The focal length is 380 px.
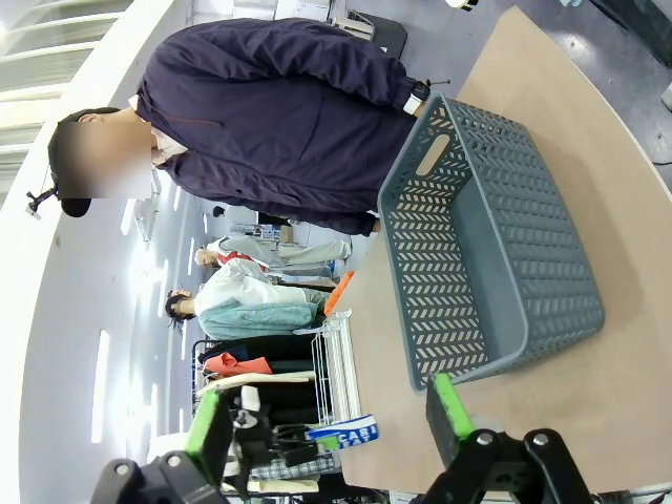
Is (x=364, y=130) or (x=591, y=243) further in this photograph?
(x=364, y=130)

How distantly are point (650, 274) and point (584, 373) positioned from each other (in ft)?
0.438

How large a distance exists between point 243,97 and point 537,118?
52.9cm

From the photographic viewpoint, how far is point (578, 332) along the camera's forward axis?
1.057 feet

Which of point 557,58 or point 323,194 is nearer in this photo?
point 557,58

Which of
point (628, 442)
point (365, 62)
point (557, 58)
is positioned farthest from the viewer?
point (365, 62)

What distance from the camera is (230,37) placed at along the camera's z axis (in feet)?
2.042

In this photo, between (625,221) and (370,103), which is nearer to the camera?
(625,221)

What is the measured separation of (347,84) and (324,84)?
0.068 metres

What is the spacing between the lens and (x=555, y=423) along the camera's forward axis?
14.76 inches

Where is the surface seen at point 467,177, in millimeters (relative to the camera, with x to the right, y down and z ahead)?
(224, -140, 588)

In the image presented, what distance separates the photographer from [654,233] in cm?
27.7

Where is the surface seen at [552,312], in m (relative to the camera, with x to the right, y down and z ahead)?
(0.213, 0.046, 0.324)

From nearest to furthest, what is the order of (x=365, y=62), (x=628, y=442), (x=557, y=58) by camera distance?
(x=628, y=442), (x=557, y=58), (x=365, y=62)

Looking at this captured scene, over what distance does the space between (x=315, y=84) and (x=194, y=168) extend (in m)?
0.332

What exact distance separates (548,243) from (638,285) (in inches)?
4.37

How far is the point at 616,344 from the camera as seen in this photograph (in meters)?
0.311

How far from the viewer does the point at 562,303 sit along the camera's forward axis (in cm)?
33.2

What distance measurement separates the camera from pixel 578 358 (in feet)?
1.186

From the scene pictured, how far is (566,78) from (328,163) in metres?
0.499

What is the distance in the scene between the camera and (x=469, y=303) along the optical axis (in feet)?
1.816

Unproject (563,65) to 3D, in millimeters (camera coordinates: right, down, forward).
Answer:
(294, -251, 375)

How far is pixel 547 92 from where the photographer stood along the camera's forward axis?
0.411 meters
